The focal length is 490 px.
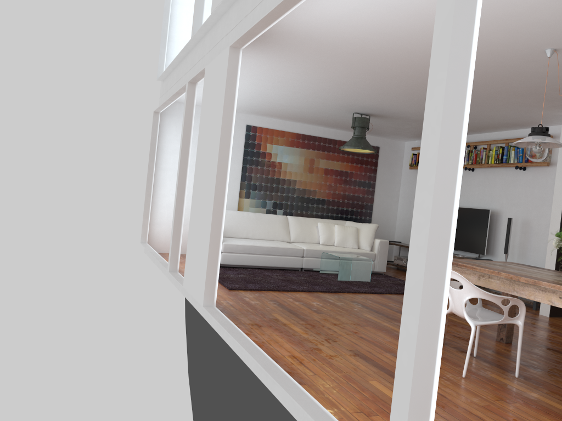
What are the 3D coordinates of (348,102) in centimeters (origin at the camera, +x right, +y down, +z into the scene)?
(93, -148, 667)

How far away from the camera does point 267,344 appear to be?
11.9ft

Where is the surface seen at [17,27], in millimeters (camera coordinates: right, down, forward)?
(-4035, -2815, 7462)

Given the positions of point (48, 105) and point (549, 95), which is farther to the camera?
point (48, 105)

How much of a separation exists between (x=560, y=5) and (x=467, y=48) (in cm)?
212

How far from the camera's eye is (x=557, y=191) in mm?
6016

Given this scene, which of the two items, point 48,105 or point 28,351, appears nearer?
point 28,351

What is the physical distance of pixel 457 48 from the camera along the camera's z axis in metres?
1.51

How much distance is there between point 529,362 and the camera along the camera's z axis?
390 cm

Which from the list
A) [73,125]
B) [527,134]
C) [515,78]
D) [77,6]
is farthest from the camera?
[73,125]

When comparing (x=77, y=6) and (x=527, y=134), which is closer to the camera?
(x=527, y=134)

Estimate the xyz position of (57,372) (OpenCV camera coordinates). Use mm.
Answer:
(-3328, 2419, 7259)

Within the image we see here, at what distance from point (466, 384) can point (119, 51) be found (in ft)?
26.0

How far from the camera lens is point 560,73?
14.6ft

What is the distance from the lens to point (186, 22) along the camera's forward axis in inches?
314

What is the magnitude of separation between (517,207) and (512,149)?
0.86m

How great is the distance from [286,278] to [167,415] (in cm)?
319

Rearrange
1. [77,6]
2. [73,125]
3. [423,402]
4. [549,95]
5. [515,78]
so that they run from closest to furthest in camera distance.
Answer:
[423,402]
[515,78]
[549,95]
[77,6]
[73,125]

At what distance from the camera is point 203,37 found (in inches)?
207

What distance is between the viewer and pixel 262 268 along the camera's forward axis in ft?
24.0

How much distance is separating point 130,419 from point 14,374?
1.80 m

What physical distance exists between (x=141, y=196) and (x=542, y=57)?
23.6ft

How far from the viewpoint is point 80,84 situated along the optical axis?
8.46 meters
